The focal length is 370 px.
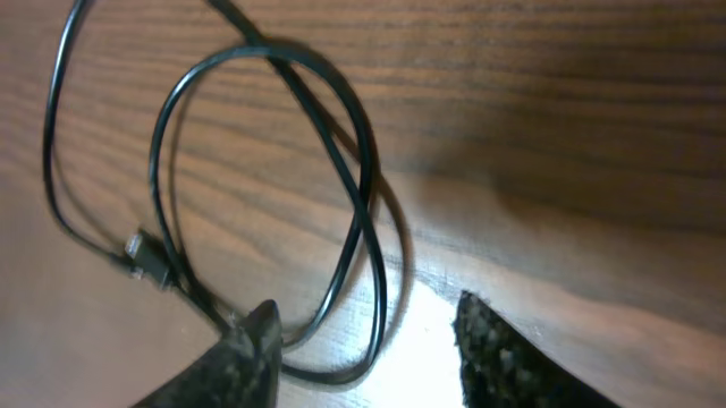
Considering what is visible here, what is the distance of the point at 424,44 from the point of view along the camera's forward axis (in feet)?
0.431

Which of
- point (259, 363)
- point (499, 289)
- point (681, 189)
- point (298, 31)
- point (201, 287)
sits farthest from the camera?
point (201, 287)

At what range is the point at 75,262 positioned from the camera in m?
0.240

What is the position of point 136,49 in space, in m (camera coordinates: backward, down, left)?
(-0.193, -0.081, 0.118)

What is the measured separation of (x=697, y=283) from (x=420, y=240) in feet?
0.272

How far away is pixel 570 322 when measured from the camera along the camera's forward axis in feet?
0.397

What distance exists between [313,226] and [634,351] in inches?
4.75

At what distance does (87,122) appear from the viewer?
0.218 meters

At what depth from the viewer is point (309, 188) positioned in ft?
0.518

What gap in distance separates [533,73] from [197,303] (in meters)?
0.184

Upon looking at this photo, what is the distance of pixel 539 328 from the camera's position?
4.94 inches

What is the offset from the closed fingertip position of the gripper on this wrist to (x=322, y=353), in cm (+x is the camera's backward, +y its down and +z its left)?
(-6.9, 3.3, 1.6)

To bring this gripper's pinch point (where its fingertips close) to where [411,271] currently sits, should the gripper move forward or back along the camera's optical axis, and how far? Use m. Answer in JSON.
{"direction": "forward", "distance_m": 0.048}

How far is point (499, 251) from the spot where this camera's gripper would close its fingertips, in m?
0.062

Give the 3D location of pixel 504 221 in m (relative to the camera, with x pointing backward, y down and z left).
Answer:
(-0.126, 0.007, -0.050)

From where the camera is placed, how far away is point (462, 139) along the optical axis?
129mm

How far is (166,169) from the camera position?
0.635 feet

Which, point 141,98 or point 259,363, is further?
point 141,98

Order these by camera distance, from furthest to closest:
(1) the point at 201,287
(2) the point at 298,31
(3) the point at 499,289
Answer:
(1) the point at 201,287 > (2) the point at 298,31 > (3) the point at 499,289

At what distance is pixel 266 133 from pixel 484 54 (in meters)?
0.095

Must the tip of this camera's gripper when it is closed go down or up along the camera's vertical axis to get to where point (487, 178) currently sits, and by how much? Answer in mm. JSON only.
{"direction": "up", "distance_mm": 43}

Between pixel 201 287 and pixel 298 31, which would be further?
pixel 201 287

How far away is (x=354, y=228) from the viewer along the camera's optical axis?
5.81 inches

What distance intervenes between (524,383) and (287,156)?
0.125 metres

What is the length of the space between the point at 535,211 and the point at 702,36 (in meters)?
0.064

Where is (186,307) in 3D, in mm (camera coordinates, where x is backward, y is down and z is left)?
(-199, 57, 94)

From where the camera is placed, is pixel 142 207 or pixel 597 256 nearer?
pixel 597 256
